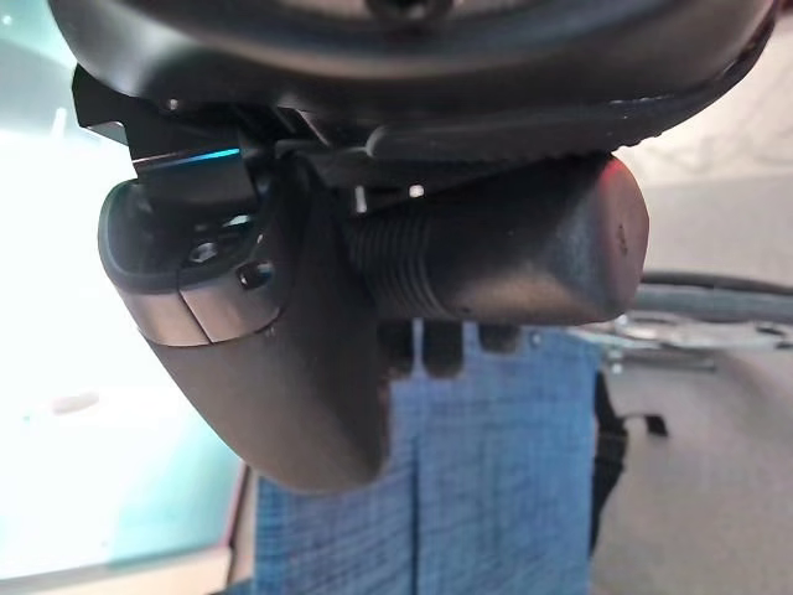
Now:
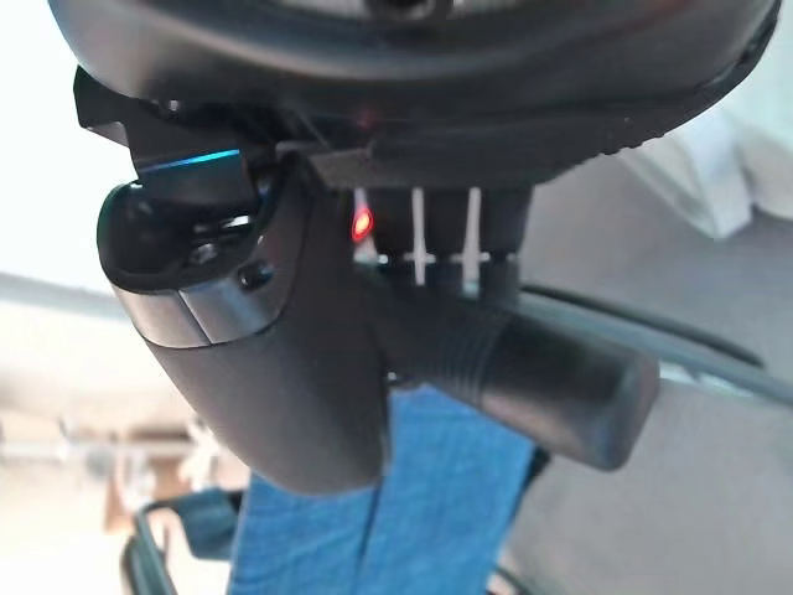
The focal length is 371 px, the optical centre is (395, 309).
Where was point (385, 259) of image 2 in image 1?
hidden
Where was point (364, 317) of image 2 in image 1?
on the gripper
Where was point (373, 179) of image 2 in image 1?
on the gripper
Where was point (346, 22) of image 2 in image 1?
on the gripper
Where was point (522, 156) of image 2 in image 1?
on the gripper
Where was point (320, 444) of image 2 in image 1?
on the gripper
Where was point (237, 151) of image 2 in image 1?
on the gripper
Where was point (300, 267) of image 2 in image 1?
on the gripper
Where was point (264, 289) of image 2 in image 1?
on the gripper
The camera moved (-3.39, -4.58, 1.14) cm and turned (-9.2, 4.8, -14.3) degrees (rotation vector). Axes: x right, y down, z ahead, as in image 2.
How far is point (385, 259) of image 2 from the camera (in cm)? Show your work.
Same point in image 1: hidden, so can't triangulate
Depth by eye ≈ 12.3 cm
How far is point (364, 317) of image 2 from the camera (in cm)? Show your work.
Same point in image 1: it moves with the camera, so can't triangulate
Depth by eye ≈ 7.8 cm
